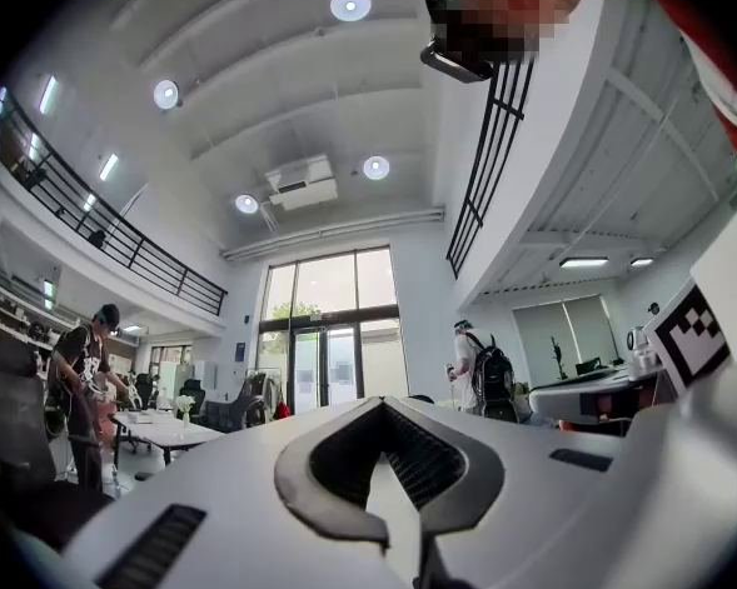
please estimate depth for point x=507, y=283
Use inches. ~123 inches
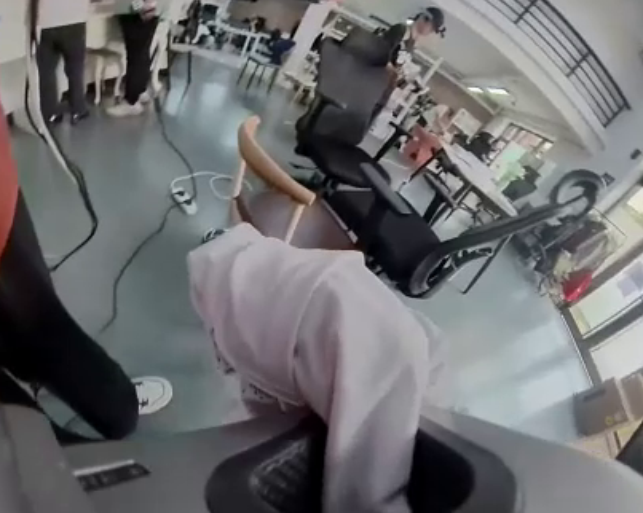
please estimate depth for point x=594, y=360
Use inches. ~68 inches
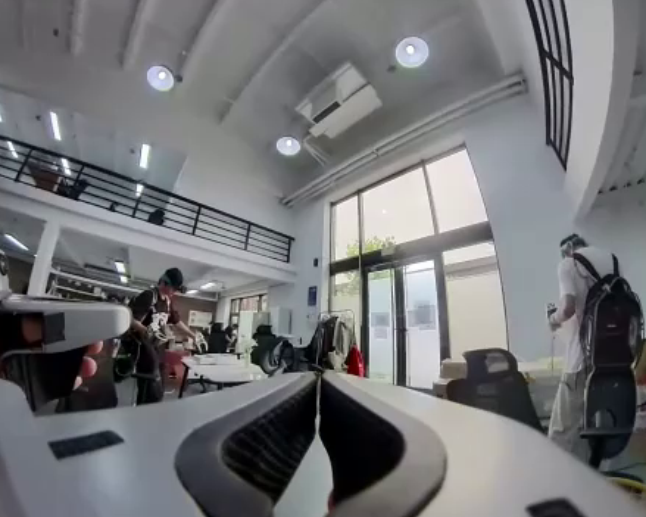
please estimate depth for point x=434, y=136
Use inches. ~146 inches
